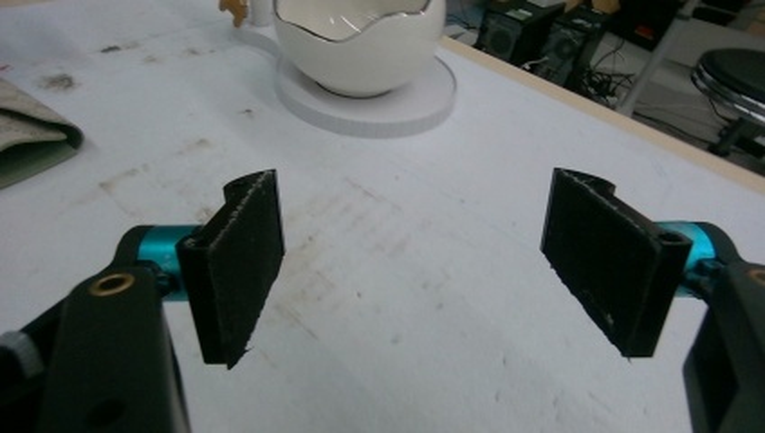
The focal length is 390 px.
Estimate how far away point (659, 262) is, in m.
0.075
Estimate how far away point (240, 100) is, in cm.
32.8
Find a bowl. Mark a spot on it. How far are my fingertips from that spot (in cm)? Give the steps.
Where the fingertips would meet: at (413, 239), depth ≈ 11.2 cm
Bowl: at (359, 44), depth ≈ 27.1 cm
Ahead = object depth - fingertip depth = 27.1 - 11.2 = 15.9 cm
Right of the fingertips ≈ -2.4 cm
Down from the fingertips ≈ -12.6 cm
Straight-line distance = √(ahead² + right² + down²) = √(15.9² + (-2.4)² + (-12.6)²) = 20.4 cm
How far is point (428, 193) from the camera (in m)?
0.275
